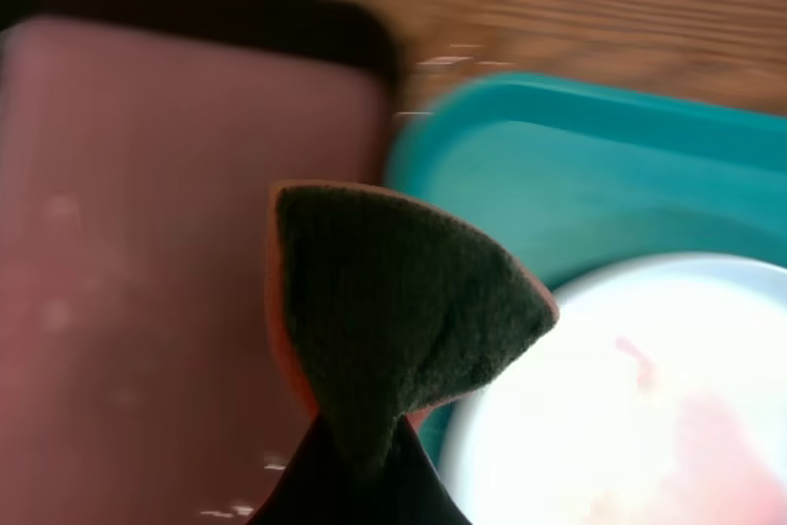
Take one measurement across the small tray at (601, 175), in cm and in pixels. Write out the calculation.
Real span ≈ 7.0 cm
Edges: (598, 266), (628, 92)
Span in the image = √((628 − 598)² + (266 − 92)²) = 177 px
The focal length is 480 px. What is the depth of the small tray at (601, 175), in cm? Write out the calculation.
Depth = focal length × real span / span in the image = 480 × 7.0 / 177 = 19.0 cm
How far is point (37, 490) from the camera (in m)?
0.208
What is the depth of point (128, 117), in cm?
20.6
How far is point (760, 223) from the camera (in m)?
0.194
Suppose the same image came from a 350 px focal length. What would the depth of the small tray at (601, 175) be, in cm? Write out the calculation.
Depth = focal length × real span / span in the image = 350 × 7.0 / 177 = 13.8 cm
